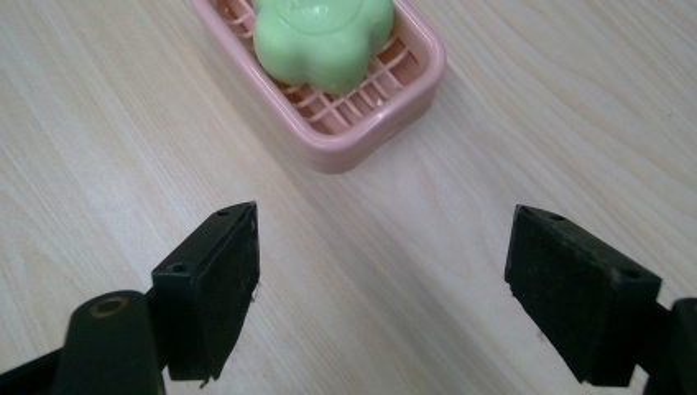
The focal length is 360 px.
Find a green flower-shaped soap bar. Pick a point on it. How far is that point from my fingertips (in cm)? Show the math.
Where the fingertips would meet: pixel (376, 218), depth ≈ 11.2 cm
Green flower-shaped soap bar: pixel (321, 37), depth ≈ 14.8 cm
Forward = object depth − fingertip depth = 14.8 − 11.2 = 3.6 cm
Right of the fingertips ≈ -2.0 cm
Down from the fingertips ≈ -7.3 cm
Total distance = √(forward² + right² + down²) = √(3.6² + (-2.0)² + (-7.3)²) = 8.4 cm
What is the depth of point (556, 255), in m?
0.08
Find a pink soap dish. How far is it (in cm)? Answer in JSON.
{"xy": [352, 134], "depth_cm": 16.0}
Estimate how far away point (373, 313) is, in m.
0.18
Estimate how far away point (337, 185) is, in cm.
19.0
